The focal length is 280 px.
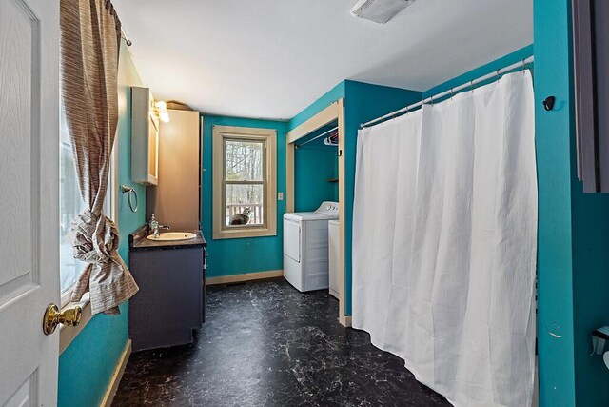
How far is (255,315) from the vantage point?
2842 millimetres

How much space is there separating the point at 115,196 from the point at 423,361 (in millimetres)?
2250

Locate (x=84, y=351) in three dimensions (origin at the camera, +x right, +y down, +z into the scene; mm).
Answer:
(-1026, 687, 1322)

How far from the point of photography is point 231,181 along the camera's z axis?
400 centimetres

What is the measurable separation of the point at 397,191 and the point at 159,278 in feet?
6.52

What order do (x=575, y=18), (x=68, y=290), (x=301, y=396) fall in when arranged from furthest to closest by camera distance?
(x=301, y=396)
(x=68, y=290)
(x=575, y=18)

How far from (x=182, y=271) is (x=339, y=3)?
86.8 inches

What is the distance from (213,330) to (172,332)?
37 cm

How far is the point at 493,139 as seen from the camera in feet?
4.91

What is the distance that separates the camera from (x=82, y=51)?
1094 mm

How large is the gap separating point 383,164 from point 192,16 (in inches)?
65.3

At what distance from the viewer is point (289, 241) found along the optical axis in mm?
3816

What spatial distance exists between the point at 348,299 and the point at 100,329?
1916mm

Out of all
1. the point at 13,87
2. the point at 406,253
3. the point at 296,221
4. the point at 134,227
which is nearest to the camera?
the point at 13,87

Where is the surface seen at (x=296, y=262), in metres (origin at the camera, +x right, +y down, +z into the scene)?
(-0.10, 0.75, 3.61)

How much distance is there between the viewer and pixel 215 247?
151 inches

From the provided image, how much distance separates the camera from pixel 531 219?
131 cm

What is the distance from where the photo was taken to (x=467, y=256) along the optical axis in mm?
1634

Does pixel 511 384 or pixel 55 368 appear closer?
pixel 55 368

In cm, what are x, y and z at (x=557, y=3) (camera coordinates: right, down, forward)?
(98, -78, 110)

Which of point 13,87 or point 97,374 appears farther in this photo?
point 97,374

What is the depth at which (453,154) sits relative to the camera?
171 cm
